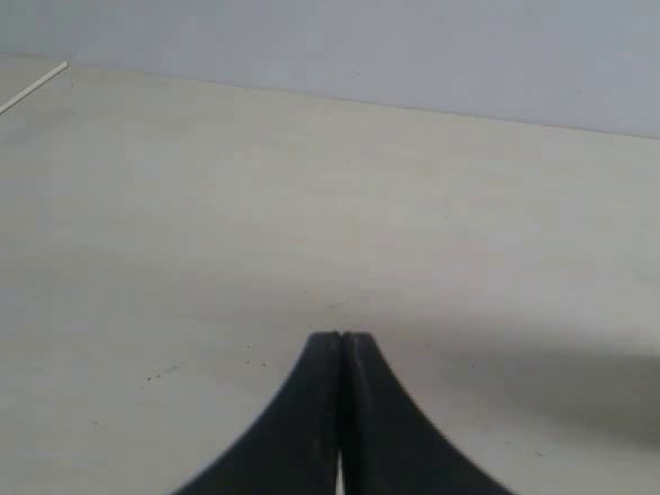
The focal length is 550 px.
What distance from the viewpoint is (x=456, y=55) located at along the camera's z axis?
63.8 centimetres

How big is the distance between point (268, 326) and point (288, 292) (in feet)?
0.117

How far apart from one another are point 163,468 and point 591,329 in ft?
0.956

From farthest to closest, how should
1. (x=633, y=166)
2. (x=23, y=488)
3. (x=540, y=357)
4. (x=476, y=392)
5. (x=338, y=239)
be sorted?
(x=633, y=166) > (x=338, y=239) > (x=540, y=357) > (x=476, y=392) > (x=23, y=488)

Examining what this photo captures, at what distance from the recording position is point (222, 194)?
1.601 ft

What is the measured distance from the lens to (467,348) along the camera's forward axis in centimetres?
36.8

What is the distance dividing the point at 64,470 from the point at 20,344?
0.096m

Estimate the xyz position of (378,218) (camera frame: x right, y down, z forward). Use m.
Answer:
(0.041, -0.025, 0.477)

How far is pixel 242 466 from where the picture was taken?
70 millimetres

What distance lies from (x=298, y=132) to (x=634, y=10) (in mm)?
385

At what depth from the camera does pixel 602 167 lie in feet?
1.941

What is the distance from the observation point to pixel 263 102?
651mm

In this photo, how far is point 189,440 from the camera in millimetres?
303

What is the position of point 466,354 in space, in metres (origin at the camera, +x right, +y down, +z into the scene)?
(0.089, 0.069, 0.365)

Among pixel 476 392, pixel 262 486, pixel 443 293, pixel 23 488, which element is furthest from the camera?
pixel 443 293

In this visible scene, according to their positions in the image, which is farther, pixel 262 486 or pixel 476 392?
pixel 476 392

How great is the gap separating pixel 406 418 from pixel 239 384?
0.263 metres

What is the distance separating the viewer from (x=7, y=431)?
0.985ft

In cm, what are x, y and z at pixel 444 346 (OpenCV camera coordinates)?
(7.6, 6.5, 36.9)

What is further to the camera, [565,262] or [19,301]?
[565,262]

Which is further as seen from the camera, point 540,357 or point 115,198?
point 115,198

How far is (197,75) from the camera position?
681 mm

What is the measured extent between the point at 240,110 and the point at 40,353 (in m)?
0.368
